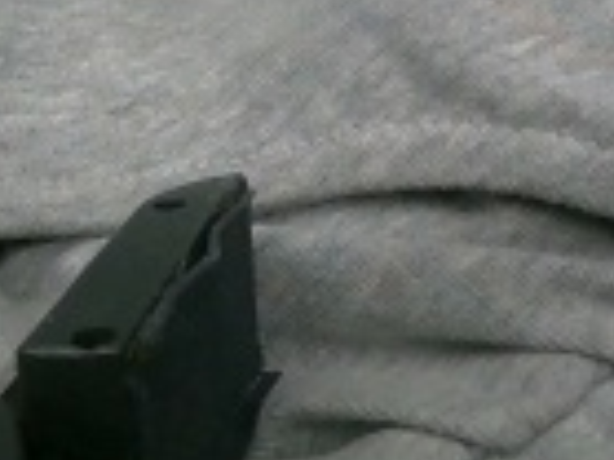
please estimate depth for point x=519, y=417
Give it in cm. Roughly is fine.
9 centimeters
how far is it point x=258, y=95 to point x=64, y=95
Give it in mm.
23 millimeters
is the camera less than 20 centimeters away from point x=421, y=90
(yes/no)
yes
